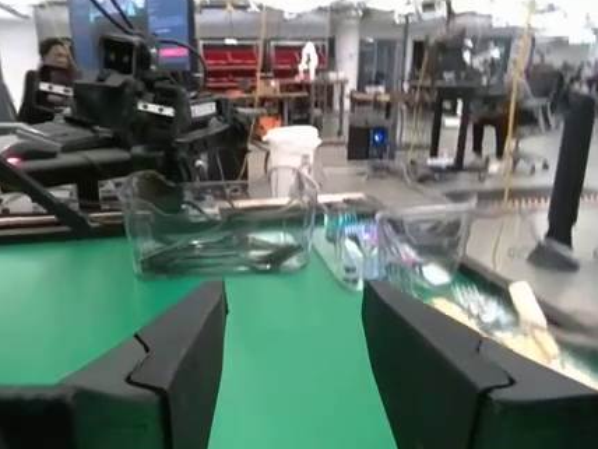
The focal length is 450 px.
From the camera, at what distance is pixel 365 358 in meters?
0.426

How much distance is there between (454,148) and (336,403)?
521.1 cm

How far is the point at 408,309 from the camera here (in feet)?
0.292

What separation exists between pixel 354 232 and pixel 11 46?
510.8 cm

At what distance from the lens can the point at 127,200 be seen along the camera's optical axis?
0.542 m

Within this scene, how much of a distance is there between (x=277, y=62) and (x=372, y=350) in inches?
214.82

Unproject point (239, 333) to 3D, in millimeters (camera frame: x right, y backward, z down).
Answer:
(-62, -457, 111)

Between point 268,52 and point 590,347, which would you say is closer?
point 590,347

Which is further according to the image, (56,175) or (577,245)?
(577,245)

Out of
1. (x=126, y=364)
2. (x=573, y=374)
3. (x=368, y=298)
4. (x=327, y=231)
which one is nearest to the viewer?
(x=126, y=364)

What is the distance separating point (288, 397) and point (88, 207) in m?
0.587

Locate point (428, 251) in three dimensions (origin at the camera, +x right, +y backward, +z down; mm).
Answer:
(157, -581, 33)

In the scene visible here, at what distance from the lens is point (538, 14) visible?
5085 millimetres

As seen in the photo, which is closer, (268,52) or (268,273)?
(268,273)

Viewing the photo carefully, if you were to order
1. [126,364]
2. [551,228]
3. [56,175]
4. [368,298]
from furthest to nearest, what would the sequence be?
1. [551,228]
2. [56,175]
3. [368,298]
4. [126,364]

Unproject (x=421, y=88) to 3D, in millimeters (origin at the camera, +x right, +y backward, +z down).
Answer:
(1324, -5140, -1493)

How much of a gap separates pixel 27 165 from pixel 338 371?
87.4 centimetres

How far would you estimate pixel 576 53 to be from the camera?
516.4cm

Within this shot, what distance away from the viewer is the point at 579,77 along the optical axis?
5.238m

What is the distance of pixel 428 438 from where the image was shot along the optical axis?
7.8 centimetres

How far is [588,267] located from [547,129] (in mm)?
2996

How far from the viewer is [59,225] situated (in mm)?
696

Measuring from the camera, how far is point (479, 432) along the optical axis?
6.4 cm
